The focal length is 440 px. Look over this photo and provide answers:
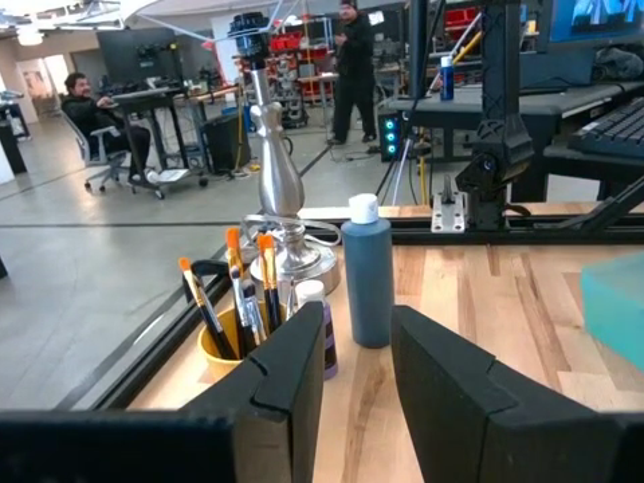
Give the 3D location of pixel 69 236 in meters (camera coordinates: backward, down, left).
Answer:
(-3.453, -0.037, 2.033)

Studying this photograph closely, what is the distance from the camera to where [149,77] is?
416.9 cm

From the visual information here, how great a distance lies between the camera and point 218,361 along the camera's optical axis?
331 millimetres

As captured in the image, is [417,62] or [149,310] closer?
[417,62]

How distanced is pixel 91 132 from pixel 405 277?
13.589 ft

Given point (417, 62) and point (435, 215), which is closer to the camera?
point (435, 215)

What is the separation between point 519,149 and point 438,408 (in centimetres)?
59.8

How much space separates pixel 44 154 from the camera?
5.679 m

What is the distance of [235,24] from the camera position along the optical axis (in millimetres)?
483

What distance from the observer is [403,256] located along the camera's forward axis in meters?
0.654

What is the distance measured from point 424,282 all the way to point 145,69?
4367 mm

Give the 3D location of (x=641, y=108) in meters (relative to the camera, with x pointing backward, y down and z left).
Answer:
(-0.957, -0.294, -0.705)

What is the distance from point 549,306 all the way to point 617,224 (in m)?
0.254

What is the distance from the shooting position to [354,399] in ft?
1.323

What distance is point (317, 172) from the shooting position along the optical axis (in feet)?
13.435

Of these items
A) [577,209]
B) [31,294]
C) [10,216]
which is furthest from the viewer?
[10,216]

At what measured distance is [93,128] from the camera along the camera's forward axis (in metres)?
3.955

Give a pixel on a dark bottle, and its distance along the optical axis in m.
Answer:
(369, 274), 0.433 m
